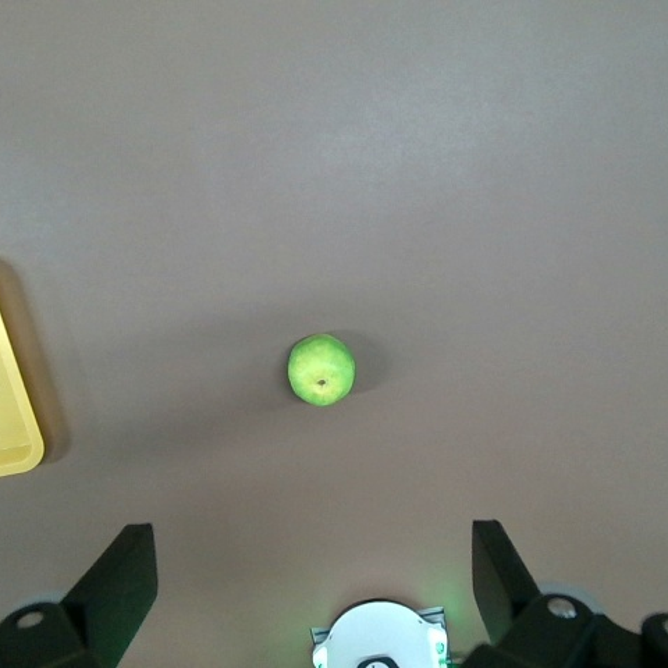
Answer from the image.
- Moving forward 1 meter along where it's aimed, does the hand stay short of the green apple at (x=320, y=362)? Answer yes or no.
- no
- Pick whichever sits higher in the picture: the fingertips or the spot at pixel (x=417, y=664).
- the fingertips
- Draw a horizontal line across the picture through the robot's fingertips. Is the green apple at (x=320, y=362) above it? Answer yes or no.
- yes
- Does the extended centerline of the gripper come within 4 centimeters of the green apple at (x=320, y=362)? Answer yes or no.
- yes
